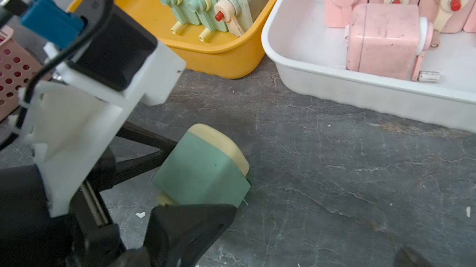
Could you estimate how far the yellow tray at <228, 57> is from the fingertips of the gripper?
The yellow tray at <228, 57> is located 24.8 cm from the end effector's fingertips.
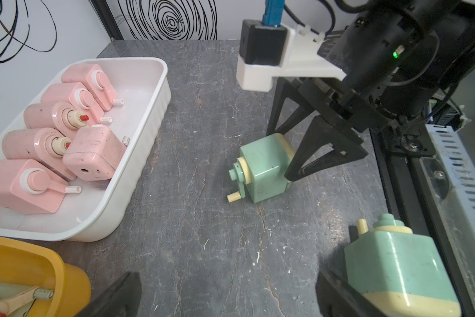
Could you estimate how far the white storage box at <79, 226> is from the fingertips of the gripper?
The white storage box at <79, 226> is located 21.3 cm from the end effector's fingertips.
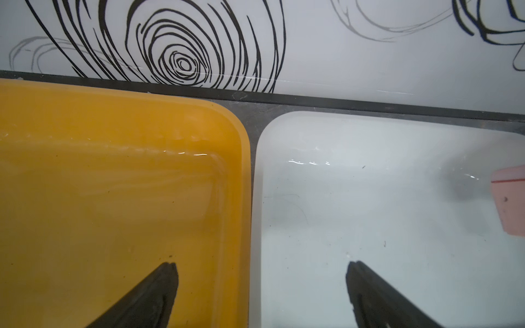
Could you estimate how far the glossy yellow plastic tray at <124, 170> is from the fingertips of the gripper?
The glossy yellow plastic tray at <124, 170> is located 19.6 cm from the end effector's fingertips.
